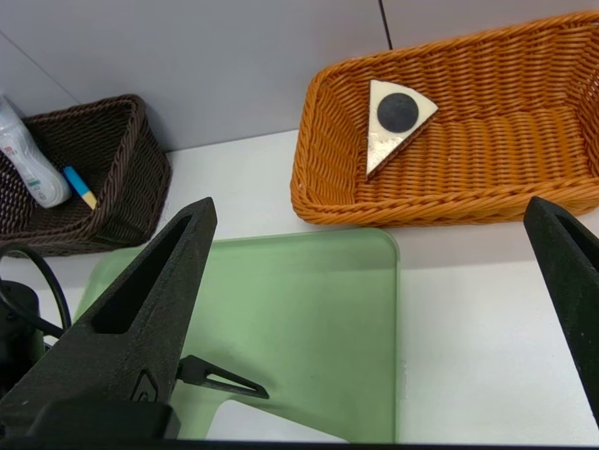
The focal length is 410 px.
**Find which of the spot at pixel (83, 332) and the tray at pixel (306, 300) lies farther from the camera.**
tray at pixel (306, 300)

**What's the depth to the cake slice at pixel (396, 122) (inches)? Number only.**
15.4

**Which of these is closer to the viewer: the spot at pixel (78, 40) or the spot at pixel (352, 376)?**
spot at pixel (352, 376)

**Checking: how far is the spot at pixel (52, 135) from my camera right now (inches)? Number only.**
23.0

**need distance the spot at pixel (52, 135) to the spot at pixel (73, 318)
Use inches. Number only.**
10.1

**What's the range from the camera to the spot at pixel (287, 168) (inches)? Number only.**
20.0

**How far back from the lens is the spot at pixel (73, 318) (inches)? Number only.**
19.9

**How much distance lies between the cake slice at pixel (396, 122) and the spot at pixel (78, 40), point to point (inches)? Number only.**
14.1

